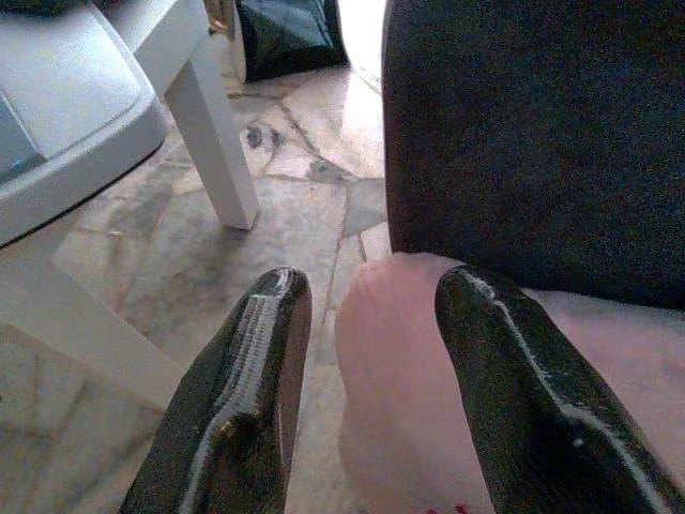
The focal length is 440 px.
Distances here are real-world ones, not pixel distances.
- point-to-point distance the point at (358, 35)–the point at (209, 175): 521 millimeters
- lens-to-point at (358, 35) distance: 909 millimeters
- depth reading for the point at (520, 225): 272 millimeters
